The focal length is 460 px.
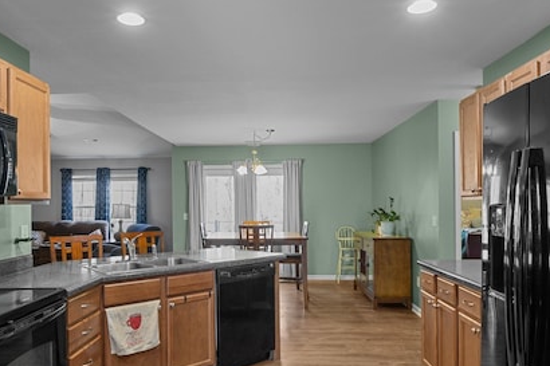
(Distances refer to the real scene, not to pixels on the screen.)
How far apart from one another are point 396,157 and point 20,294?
569 centimetres

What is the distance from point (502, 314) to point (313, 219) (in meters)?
6.61

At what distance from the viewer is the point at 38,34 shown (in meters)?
3.04

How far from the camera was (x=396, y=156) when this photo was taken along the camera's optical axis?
22.3 ft

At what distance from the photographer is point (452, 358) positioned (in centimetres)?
275

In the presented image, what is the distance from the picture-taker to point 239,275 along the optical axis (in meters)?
3.46

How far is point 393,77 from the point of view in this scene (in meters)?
4.29

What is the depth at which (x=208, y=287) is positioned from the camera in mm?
3232

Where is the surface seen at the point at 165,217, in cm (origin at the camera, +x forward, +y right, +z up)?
(1022, -251, -80)

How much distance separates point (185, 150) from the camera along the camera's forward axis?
823 cm

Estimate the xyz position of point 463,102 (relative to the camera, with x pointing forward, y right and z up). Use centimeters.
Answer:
(370, 145, 61)

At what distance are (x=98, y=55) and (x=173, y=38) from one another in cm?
72

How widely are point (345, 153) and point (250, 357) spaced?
17.6 feet

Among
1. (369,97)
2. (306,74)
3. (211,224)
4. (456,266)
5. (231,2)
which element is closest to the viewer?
(231,2)

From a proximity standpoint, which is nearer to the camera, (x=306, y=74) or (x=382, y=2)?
(x=382, y=2)

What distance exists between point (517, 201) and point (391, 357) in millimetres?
2760

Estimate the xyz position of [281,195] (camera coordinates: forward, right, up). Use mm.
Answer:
(8417, 97, -234)

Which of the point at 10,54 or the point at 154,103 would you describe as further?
the point at 154,103

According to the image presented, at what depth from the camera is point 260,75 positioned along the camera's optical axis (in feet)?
13.7

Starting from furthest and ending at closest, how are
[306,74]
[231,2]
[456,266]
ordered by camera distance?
[306,74] > [456,266] > [231,2]

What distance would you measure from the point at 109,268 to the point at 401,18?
2.50 metres

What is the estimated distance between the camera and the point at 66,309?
7.08 ft

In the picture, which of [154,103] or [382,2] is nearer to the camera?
[382,2]
